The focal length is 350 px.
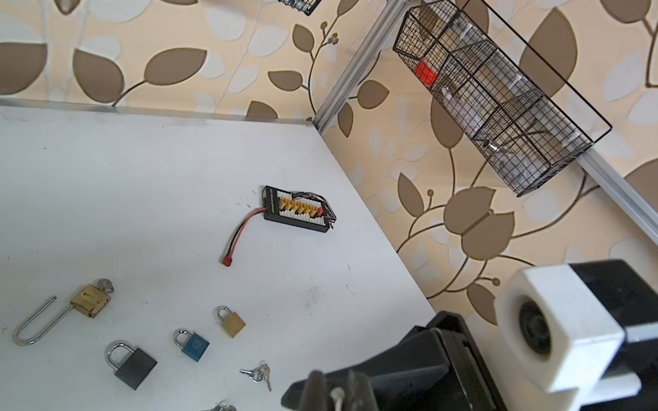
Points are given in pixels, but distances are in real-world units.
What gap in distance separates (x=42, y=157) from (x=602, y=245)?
903 mm

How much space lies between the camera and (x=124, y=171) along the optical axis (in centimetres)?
54.7

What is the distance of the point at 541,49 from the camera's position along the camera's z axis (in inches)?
24.58

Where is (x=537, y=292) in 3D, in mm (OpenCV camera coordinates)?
(74, 28, 119)

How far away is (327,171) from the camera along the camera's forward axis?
2.791ft

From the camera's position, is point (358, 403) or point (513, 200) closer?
point (358, 403)

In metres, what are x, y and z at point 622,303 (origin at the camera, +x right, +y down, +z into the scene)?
(0.097, 0.030, 0.110)

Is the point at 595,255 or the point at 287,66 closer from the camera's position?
the point at 595,255

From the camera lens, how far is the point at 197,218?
0.568m

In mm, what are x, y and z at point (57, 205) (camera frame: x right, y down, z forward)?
(-354, -1, 463)

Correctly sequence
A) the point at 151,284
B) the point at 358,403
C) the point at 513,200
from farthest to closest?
the point at 513,200, the point at 151,284, the point at 358,403

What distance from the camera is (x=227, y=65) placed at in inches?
27.34

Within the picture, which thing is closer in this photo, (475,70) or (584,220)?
(584,220)

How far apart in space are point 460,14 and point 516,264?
49.5 cm

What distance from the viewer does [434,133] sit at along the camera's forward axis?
0.794 m

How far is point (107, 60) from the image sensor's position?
1.856 feet

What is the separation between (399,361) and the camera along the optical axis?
6.46 inches

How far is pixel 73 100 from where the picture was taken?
0.585 metres

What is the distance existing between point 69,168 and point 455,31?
2.373ft

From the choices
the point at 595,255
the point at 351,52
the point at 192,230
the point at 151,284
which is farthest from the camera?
the point at 351,52

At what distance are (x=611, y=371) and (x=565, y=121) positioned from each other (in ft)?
1.985

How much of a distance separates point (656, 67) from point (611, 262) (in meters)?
0.621

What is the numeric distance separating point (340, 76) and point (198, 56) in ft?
1.256
